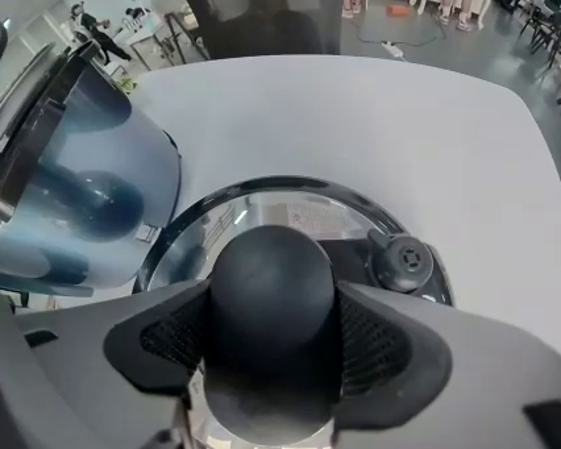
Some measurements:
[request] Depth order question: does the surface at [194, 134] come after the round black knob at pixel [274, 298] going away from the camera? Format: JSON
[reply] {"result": true}
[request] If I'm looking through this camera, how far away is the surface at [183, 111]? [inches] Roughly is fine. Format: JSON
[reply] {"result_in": 11}
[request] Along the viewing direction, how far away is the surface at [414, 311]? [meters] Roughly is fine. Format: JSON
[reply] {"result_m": 0.07}
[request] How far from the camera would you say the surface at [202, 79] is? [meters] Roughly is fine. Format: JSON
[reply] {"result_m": 0.30}
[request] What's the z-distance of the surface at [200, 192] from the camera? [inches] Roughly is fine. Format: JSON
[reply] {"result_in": 9}
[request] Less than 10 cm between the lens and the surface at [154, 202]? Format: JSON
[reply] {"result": false}
